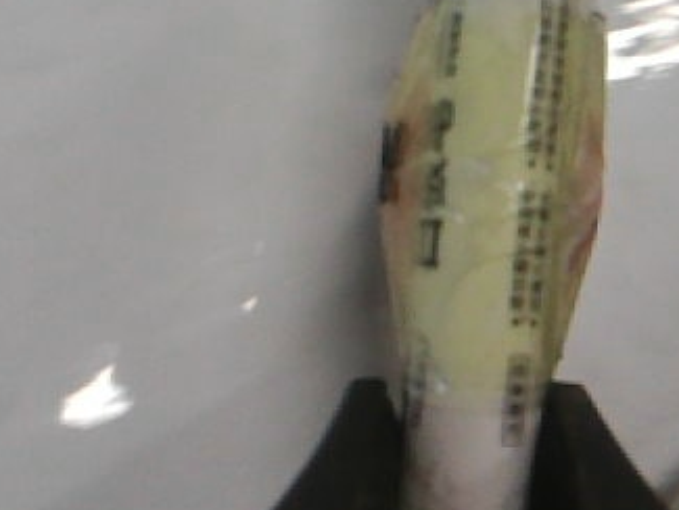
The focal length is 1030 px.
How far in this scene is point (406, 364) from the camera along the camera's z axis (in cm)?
10.1

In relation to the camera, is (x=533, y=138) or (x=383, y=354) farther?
(x=383, y=354)

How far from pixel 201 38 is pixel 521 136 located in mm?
58

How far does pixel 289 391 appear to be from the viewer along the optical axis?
5.48 inches

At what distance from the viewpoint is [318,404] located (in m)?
0.140

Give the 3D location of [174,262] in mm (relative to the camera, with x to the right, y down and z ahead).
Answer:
(-21, 1, 135)

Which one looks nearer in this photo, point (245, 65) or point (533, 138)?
point (533, 138)

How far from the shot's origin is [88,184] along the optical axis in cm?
13.2

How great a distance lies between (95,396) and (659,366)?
0.083m

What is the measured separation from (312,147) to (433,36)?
45 millimetres

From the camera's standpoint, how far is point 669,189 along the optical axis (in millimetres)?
160

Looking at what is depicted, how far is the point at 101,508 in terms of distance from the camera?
0.431ft

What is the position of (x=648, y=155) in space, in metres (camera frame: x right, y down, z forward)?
(0.049, -0.016, 0.159)

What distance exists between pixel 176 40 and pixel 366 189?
3.2 centimetres

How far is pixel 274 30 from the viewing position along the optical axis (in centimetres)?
14.0

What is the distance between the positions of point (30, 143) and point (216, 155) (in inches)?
0.87

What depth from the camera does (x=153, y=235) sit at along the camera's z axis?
0.134m

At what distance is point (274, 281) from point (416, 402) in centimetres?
4.4

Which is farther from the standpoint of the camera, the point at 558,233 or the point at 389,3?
the point at 389,3

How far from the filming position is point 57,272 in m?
0.131

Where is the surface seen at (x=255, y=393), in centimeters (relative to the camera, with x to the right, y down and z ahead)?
(-1.1, 1.8, 13.8)
